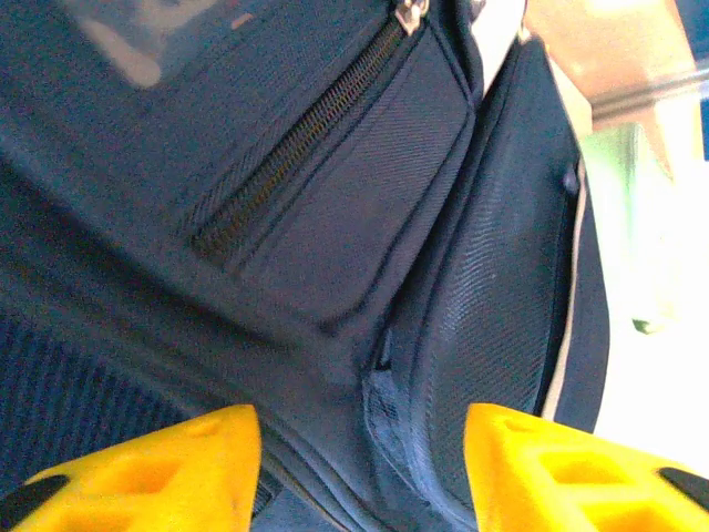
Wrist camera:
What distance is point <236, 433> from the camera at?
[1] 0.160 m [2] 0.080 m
[2] 0.080 m
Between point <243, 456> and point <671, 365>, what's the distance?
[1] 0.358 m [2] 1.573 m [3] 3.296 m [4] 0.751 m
[4] 0.751 m
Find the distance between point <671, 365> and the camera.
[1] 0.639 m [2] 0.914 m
[1] 0.639 m
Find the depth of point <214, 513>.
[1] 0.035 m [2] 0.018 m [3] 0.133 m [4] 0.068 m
[4] 0.068 m
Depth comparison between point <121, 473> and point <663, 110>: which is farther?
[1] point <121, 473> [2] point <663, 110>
[2] point <663, 110>
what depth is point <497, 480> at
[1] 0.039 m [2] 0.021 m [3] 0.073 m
[3] 0.073 m
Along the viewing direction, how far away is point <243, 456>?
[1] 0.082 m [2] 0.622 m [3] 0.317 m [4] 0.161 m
[1] 0.082 m
